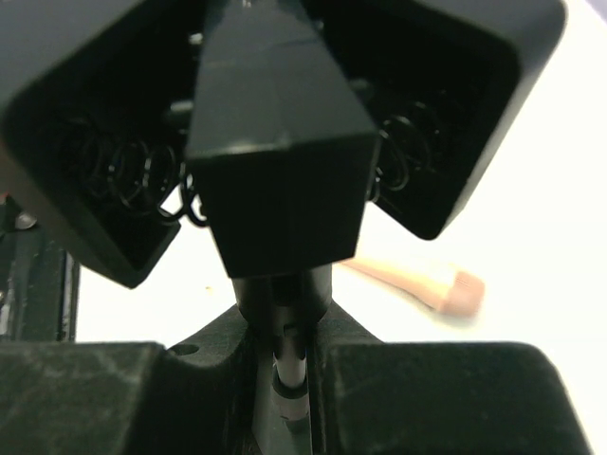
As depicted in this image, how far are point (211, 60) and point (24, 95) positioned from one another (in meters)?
0.025

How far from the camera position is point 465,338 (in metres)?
0.349

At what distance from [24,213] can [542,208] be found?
0.631m

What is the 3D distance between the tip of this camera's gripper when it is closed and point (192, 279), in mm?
299

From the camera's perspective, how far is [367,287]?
38.7cm

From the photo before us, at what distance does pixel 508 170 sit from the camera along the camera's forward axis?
1.372 feet

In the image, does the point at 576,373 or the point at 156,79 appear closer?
the point at 156,79

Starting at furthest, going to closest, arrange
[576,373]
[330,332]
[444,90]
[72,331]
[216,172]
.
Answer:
[72,331] > [576,373] > [330,332] > [444,90] > [216,172]

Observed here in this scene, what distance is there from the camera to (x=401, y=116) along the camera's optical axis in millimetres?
71

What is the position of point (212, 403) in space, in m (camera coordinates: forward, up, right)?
(0.052, -0.024, -0.013)

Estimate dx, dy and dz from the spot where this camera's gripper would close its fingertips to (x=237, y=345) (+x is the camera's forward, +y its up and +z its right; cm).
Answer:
(-7.3, -0.4, -0.8)

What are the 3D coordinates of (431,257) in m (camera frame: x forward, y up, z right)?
(0.390, -0.029, 0.131)

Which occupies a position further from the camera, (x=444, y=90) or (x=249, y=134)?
(x=444, y=90)

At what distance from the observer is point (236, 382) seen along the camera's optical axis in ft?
0.204

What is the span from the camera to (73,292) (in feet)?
1.434

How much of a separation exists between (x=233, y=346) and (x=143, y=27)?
2.38 inches

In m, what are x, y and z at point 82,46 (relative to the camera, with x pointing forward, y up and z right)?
(0.053, 0.026, -0.032)

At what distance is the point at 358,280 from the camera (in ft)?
1.284

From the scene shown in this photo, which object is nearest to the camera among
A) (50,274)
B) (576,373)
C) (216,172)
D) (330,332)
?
(216,172)

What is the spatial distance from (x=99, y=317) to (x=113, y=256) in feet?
1.341

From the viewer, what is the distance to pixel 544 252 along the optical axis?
0.375 meters

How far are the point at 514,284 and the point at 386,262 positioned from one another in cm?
13.1

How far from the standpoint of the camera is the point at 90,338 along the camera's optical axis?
16.05 inches

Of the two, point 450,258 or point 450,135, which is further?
point 450,258

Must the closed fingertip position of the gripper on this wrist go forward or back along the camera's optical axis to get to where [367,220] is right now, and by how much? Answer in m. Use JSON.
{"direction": "forward", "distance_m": 0.268}

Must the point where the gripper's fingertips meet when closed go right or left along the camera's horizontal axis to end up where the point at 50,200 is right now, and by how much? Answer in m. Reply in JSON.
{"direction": "left", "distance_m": 0.034}
